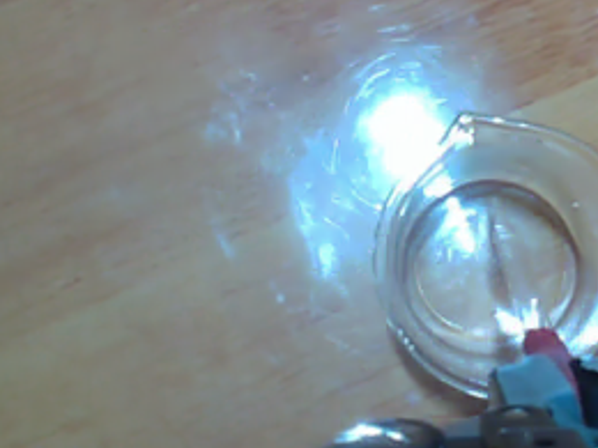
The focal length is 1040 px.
Q: Find the distance between the spot at pixel (514, 81) and the camera. Answer in mm. Digits only.
A: 358
Q: Find the distance between the spot at pixel (277, 81) and the camera. Answer in mm. Digits only.
A: 367
Q: Find the distance between the spot at pixel (454, 28) and the camera. Answer in mm. Digits only.
A: 362
Q: Find the distance between the spot at pixel (320, 352) and the camera. Answer in mm. Digits only.
A: 359
Q: Find the distance between the spot at pixel (419, 116) and the camera. Answer in mm. Digits only.
A: 361
Q: Find the distance between the spot at pixel (127, 95) and the camera. Answer in mm. Digits only.
A: 372
Q: What's the distance from my viewpoint to the spot at pixel (403, 396) (mm)? Digits only.
A: 354
Q: Now find how far the spot at pixel (127, 95) is from the spot at pixel (320, 352). Answer in mm. Digits only.
A: 113
